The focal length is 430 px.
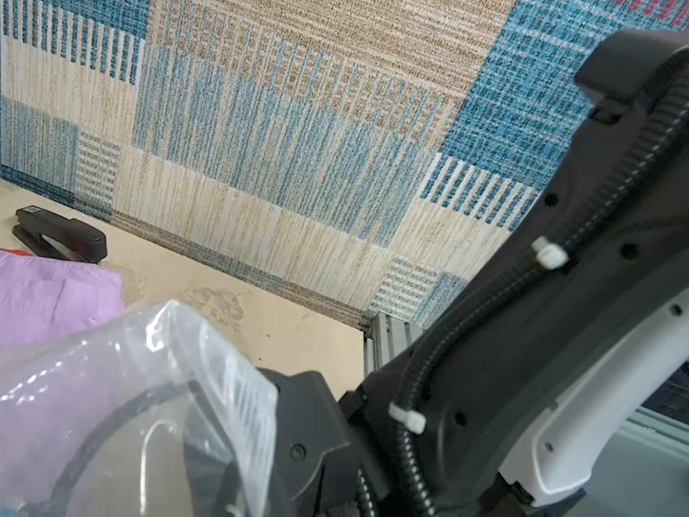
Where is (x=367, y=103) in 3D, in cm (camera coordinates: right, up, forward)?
(2.2, 18.1, 54.6)

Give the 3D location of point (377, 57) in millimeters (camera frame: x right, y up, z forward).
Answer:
(33, 223, 522)

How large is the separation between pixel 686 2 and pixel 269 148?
0.454 m

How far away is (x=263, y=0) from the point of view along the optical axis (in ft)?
1.628

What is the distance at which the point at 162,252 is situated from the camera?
0.582 meters

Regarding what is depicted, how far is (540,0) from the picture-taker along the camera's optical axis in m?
0.498

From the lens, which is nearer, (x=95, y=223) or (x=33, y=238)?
(x=33, y=238)

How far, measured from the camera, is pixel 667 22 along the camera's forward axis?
1.681 feet

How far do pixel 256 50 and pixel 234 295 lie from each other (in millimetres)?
300

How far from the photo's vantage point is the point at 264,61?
528 millimetres

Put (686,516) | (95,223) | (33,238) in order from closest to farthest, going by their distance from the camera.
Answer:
1. (33,238)
2. (95,223)
3. (686,516)

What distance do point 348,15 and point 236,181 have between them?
0.248 metres

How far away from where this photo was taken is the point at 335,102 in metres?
0.546

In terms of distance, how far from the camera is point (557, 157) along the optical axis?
580mm

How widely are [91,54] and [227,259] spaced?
34.0 centimetres

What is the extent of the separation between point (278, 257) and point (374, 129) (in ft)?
0.735

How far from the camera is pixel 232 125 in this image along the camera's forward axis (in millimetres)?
566

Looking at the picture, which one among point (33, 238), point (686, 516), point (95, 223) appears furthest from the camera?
point (686, 516)

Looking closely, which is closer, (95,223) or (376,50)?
(376,50)

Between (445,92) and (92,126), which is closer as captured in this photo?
(445,92)

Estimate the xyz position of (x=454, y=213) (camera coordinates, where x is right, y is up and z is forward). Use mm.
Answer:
(135, 58, 612)

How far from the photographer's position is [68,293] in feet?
1.249

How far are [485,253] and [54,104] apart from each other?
0.657m
